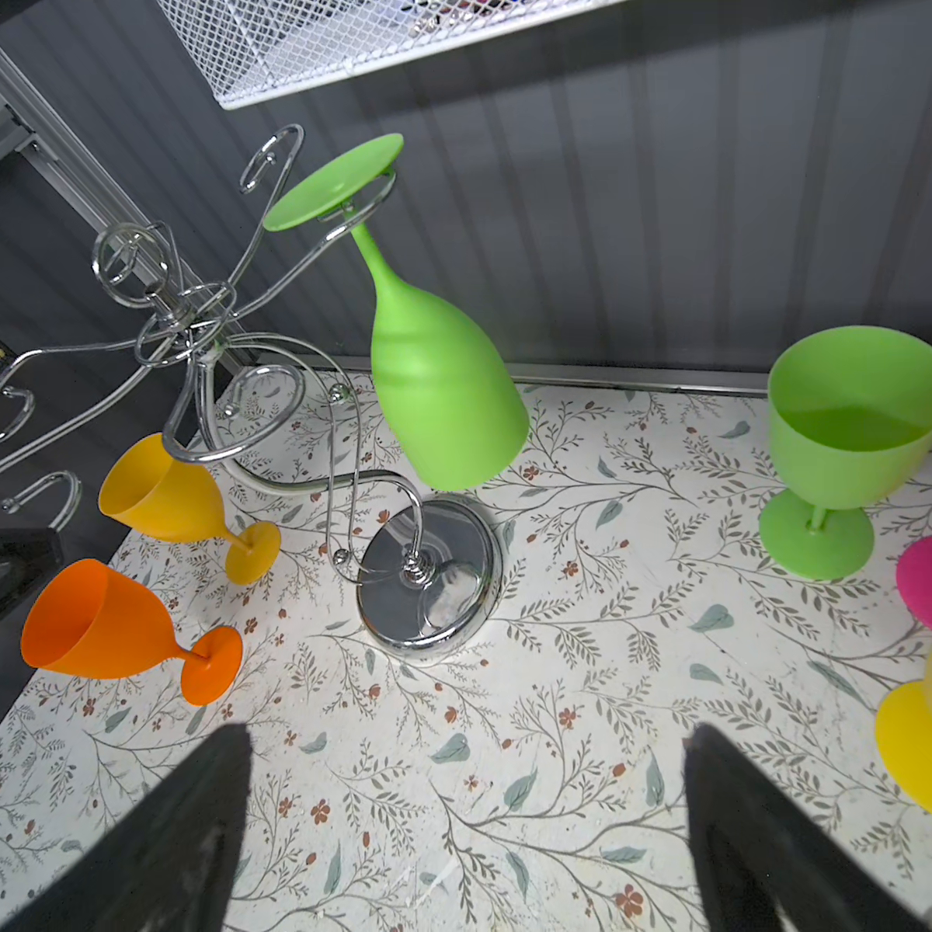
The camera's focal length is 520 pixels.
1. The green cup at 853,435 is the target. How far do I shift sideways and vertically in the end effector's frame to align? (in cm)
Right: 25.7 centimeters, down: 5.5 centimeters
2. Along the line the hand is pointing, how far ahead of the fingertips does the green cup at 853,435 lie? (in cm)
~24.5 centimeters
